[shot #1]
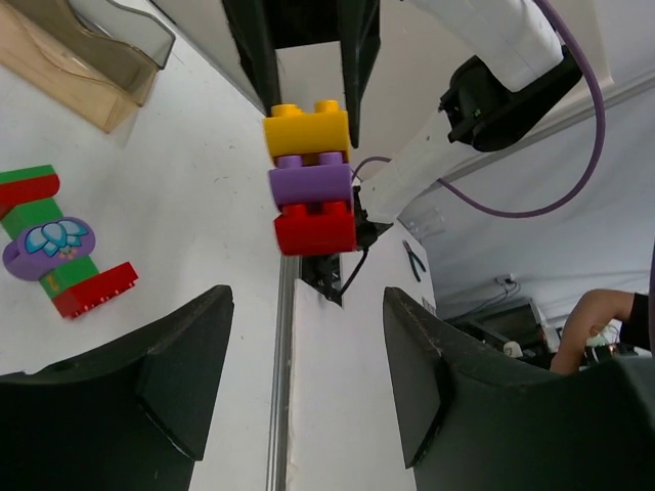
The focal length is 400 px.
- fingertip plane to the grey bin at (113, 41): 0.38 metres.
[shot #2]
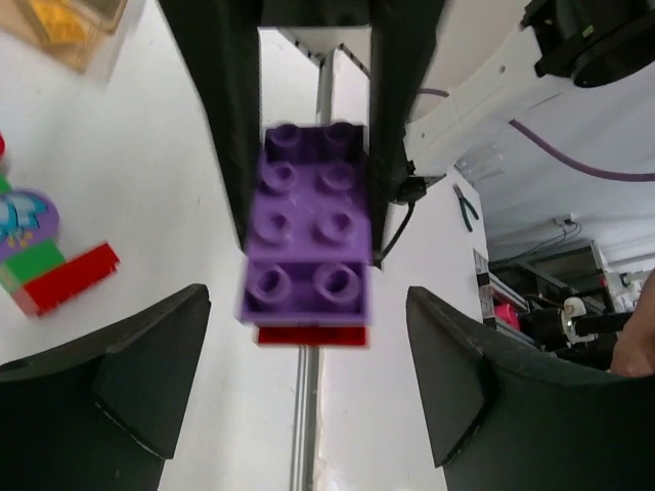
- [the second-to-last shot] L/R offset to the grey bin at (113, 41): Left: 0.23 metres.
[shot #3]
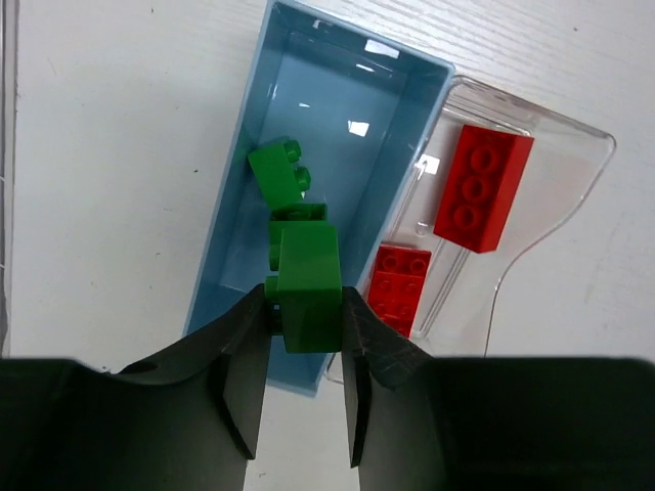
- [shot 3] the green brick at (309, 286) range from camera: 0.12 metres.
